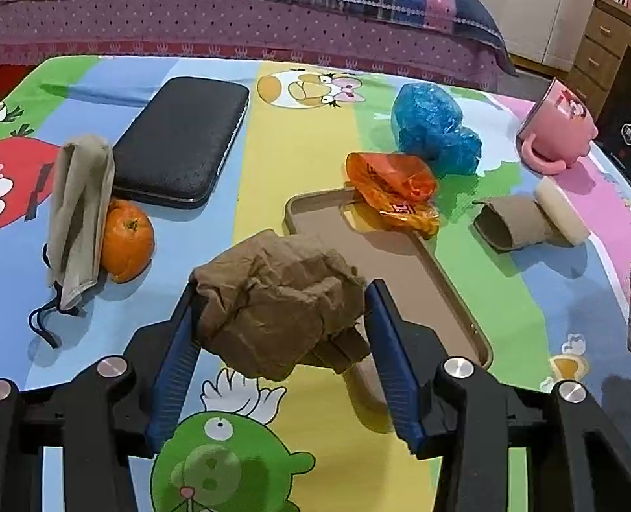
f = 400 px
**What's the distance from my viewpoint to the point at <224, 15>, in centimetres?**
89.4 cm

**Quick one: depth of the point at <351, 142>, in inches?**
12.8 in

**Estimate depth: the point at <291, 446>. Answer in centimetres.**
16.3 cm

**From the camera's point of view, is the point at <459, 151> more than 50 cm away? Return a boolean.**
False

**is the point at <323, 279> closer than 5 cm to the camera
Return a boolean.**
False

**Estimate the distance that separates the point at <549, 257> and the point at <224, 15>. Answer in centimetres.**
98.0 cm

